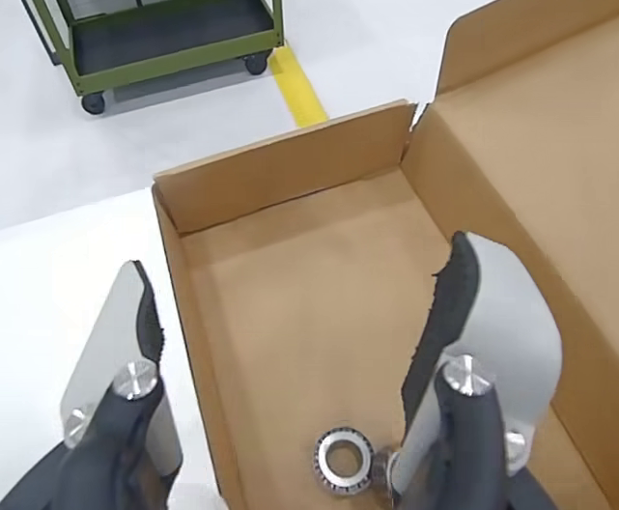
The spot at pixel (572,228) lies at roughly 0.277 m from the camera.
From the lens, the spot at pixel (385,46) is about 1.477 m away.
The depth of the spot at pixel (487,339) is 0.091 m.
